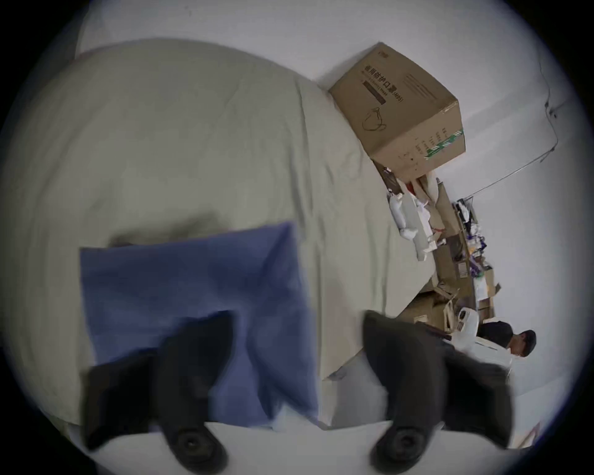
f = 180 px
Comparing the point at (335, 97) and the point at (448, 282), the more distant object is the point at (448, 282).
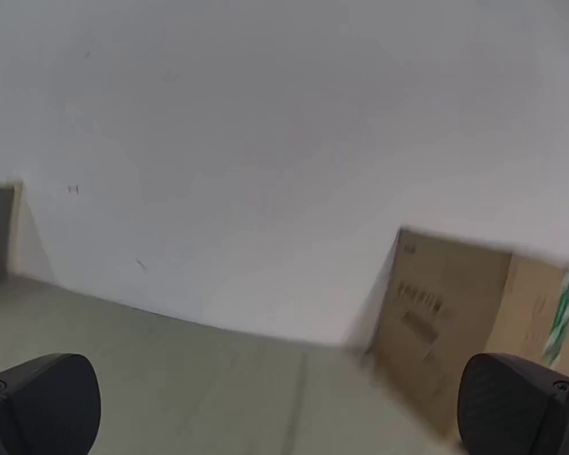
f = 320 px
Comparing the point at (125, 204) and the point at (126, 443), the more distant object is the point at (125, 204).
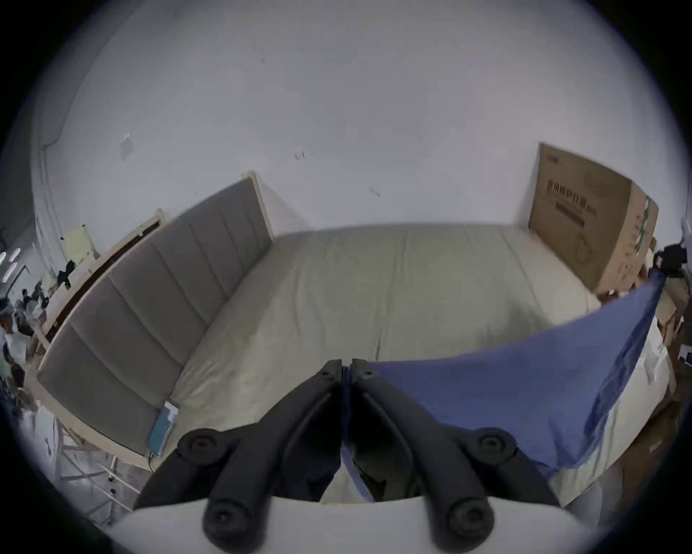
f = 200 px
Comparing the point at (251, 138) and the point at (266, 303), the more distant object is the point at (251, 138).
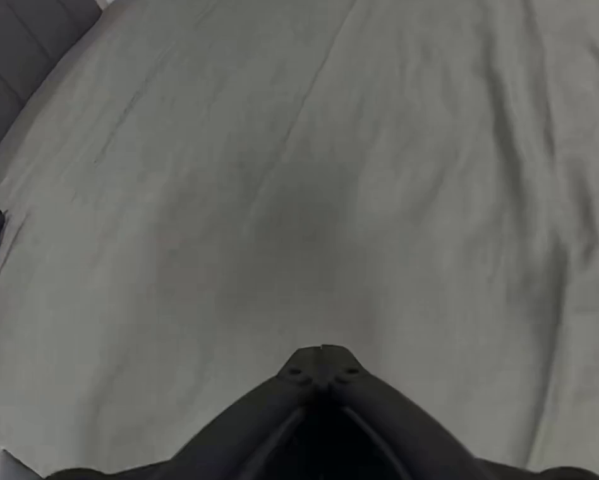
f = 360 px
Comparing the point at (465, 18) and the point at (592, 67), the more distant object is the point at (465, 18).
